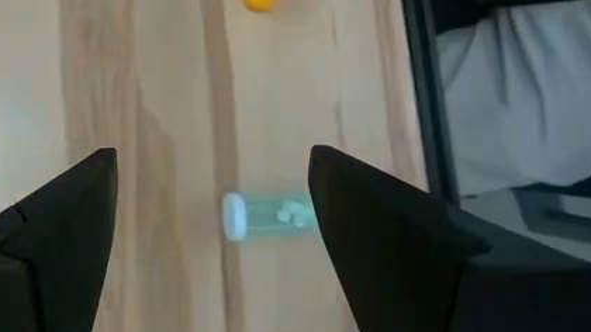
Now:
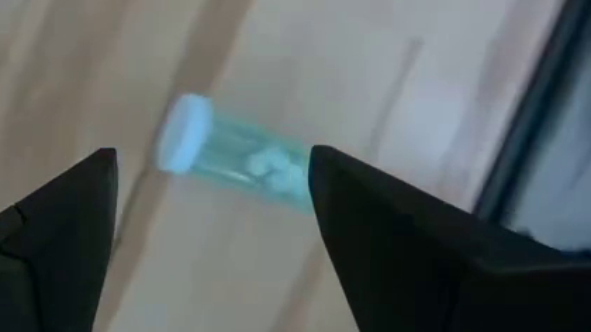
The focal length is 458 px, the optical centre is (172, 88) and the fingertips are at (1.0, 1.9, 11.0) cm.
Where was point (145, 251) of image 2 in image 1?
[244, 296]
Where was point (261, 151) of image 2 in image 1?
[282, 207]
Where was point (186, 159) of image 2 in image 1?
[241, 229]
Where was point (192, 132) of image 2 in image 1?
[238, 213]
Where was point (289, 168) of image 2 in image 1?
[302, 209]
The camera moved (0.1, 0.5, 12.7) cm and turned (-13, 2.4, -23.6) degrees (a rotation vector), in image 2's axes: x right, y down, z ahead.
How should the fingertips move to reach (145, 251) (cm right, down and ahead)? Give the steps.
In image 1: (244, 296)
Lens distortion: small
Without the rotation = (244, 296) rotated by (13, -2.4, 23.6) degrees = (158, 189)
Disparity in y = 189 − 251 = -62 px
Pixels from centre = 189 − 88 = 101 px
Depth = (focal length × move down − pixels from centre × move ahead) / disparity = (458 × 0.5 − 101 × 12.7) / (-62) = (229 − 1282.7) / (-62) = -1053.7 / (-62) = 17.0 cm
Right of the camera = (x − centre x) × depth / focal length = (145 − 172) × 17.0 / 458 = -1.0 cm
Down from the camera = (y − centre y) × depth / focal length = (251 − 88) × 17.0 / 458 = 6.1 cm
From the fingertips = (right, down, depth) − fingertips = (-1.0, 6.1, 17.0) − (1.0, 1.9, 11.0) = (-2.0, 4.2, 6.0) cm
Would closing now pinch that exact spot? no
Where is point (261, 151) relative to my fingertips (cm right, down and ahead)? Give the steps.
In image 1: (282, 207)
Lens distortion: small
Without the rotation = (282, 207) rotated by (13, -2.4, 23.6) degrees = (225, 131)
Disparity in x = 225 − 261 = -36 px
Pixels from centre = 225 − 172 = 53 px
Depth = (focal length × move right − pixels from centre × move ahead) / disparity = (458 × 0.1 − 53 × 12.7) / (-36) = (45.8 − 673.1) / (-36) = -627.3 / (-36) = 17.4 cm
Right of the camera = (x − centre x) × depth / focal length = (261 − 172) × 17.4 / 458 = 3.4 cm
Down from the camera = (y − centre y) × depth / focal length = (151 − 88) × 17.4 / 458 = 2.4 cm
From the fingertips = (right, down, depth) − fingertips = (3.4, 2.4, 17.4) − (1.0, 1.9, 11.0) = (2.4, 0.5, 6.4) cm
Would closing now pinch that exact spot? no
